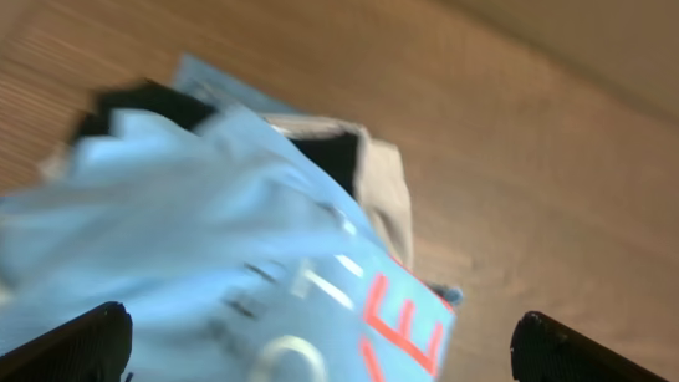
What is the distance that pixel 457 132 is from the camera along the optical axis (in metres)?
0.424

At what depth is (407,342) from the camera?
227mm

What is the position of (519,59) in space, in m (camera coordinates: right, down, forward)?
(0.205, -0.151, 0.463)

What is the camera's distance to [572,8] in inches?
15.90

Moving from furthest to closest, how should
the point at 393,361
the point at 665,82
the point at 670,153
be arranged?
the point at 670,153 → the point at 665,82 → the point at 393,361

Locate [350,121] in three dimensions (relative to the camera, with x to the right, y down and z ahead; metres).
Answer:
(0.010, -0.069, 0.401)

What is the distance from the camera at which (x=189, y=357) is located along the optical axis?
192 mm

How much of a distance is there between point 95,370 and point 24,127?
34.8cm

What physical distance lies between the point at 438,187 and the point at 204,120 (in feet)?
0.812

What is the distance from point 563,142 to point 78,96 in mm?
492

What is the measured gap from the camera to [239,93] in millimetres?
362

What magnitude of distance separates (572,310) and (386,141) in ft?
0.821

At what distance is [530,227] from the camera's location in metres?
0.419

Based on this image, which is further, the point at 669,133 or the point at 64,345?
the point at 669,133

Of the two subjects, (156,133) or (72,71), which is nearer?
(156,133)

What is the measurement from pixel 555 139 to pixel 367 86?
21.7cm

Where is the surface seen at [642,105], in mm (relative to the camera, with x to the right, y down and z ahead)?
(356, -101, 481)

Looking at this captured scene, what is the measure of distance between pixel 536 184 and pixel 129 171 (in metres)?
0.387

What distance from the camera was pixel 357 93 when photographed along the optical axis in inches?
16.13

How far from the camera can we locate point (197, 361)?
0.192 metres

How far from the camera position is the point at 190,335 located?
0.194 meters

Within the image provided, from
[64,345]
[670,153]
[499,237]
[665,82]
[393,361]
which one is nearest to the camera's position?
[64,345]
